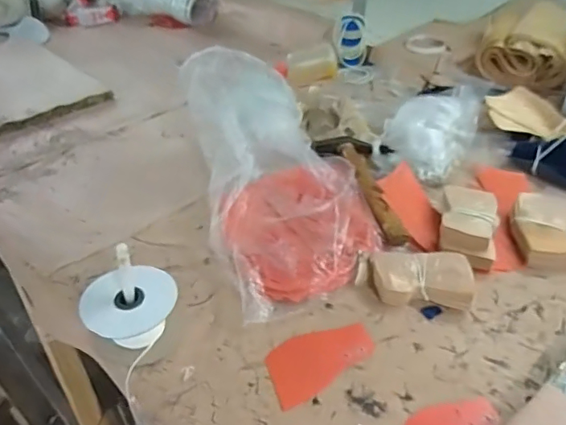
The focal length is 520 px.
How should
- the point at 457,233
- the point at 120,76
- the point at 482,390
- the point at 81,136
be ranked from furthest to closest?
the point at 120,76 > the point at 81,136 > the point at 457,233 > the point at 482,390

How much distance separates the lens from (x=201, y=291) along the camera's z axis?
585mm

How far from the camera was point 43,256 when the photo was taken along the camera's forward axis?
62.9 cm

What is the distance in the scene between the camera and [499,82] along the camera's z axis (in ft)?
2.981

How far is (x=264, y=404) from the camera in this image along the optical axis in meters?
0.472

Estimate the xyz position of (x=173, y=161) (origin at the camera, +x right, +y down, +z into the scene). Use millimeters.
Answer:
(-170, -78, 805)

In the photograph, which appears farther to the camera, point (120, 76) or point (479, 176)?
point (120, 76)

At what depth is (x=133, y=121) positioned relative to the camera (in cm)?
91.0

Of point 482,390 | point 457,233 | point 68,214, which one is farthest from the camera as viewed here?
point 68,214

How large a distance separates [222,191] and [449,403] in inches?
14.50

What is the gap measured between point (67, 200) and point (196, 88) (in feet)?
0.786

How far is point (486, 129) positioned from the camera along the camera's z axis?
797 millimetres

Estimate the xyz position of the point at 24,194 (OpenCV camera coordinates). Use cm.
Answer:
(-36.9, -2.6, 74.1)

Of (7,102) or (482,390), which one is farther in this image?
(7,102)

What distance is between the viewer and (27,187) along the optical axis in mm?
754

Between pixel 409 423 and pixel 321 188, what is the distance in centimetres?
32.4

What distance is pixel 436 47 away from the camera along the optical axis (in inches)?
40.95

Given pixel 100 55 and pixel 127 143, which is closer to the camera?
pixel 127 143

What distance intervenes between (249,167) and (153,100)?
0.366 m

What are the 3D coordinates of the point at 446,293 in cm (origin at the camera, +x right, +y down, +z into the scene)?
(17.3, 8.6, 55.4)

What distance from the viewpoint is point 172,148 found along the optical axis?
84.1cm

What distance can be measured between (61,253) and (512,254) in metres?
0.545

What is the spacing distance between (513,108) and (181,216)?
52.9cm
